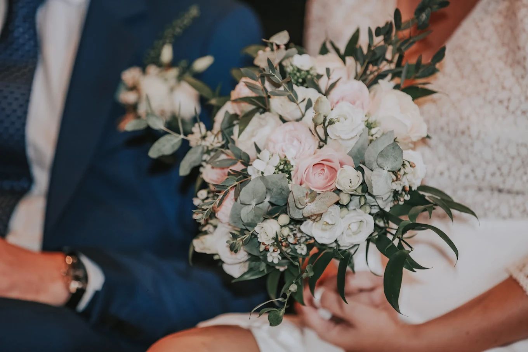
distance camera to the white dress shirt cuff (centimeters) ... 97
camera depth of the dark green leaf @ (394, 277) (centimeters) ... 71
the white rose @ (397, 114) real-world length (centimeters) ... 7
